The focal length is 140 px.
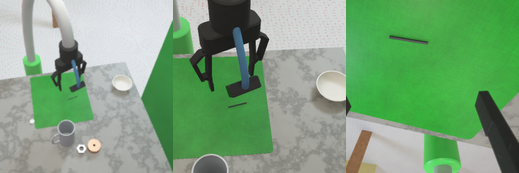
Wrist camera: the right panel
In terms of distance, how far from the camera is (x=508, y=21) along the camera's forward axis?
0.16 meters

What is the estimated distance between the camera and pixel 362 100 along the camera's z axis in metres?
0.23

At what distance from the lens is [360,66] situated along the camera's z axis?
0.19 meters

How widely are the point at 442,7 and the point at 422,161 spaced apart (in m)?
2.23

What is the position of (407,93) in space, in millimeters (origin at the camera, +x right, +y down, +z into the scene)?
(-39, 11, 222)

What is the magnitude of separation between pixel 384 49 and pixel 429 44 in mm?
57

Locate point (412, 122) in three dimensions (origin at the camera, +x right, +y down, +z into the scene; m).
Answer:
(-0.038, 0.066, 0.264)

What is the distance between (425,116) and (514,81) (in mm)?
153

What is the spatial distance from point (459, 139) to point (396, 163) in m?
2.12

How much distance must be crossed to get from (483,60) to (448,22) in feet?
0.23

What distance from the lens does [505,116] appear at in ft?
0.86

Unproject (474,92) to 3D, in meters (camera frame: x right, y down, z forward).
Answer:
(0.065, 0.009, 0.225)

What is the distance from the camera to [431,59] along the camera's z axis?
0.19 metres

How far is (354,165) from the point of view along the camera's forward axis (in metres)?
1.29

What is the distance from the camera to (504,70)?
0.662 feet

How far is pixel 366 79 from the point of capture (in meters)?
0.20

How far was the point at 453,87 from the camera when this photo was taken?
0.22 metres
